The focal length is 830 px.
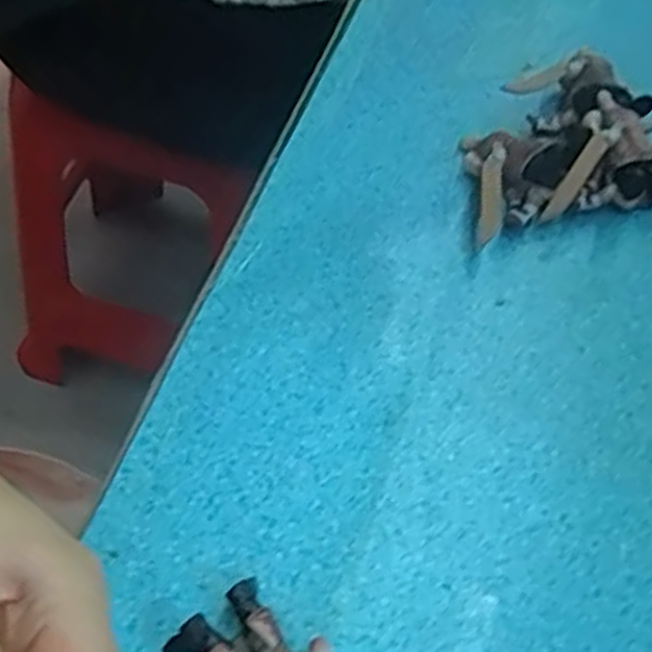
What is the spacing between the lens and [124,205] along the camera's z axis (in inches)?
51.81

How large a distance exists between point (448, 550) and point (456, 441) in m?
0.047

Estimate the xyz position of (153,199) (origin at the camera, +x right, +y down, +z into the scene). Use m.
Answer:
(-0.273, -0.193, 1.320)

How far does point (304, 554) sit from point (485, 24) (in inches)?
13.49

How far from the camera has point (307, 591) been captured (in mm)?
281

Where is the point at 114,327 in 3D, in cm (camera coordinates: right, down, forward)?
(-25.4, 0.5, 98.1)

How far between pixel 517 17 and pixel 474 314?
8.81 inches

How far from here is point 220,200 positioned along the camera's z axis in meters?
0.821

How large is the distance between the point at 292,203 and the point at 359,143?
5.6 cm

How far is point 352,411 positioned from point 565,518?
9.0 cm

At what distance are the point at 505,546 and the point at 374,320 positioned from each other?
0.109 m

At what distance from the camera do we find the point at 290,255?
0.374 m

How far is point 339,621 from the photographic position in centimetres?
27.5

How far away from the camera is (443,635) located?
0.276 metres

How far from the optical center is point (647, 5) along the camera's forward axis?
0.515 metres

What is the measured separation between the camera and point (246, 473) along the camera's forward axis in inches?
12.10

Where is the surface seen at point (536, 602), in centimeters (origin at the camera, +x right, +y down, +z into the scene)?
(7.4, 9.8, 28.7)

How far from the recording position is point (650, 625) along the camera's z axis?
28.7cm
